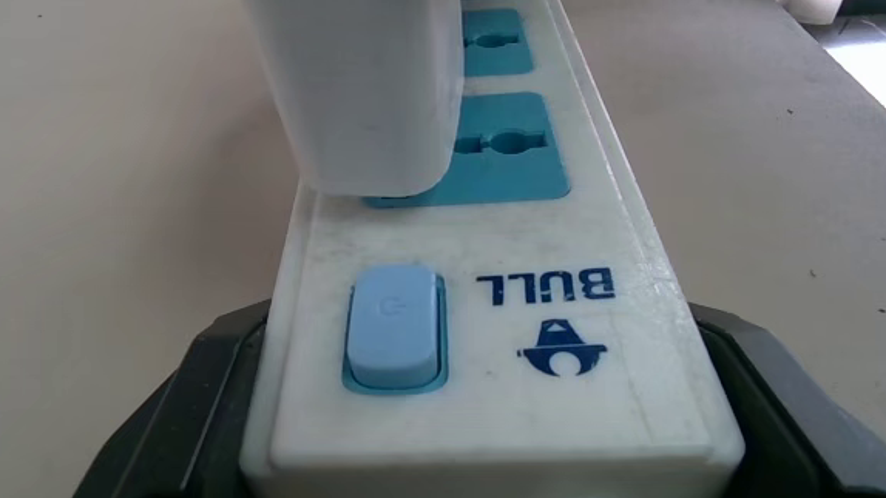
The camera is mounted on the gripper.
### Width of the switch please. I need it in inches. Just the number.
0.4

### camera to the charger distance pls
I need it in inches. Just the number.
2.5

### At what distance from the camera does the switch appear? I need it in inches. Just the number.
2.8

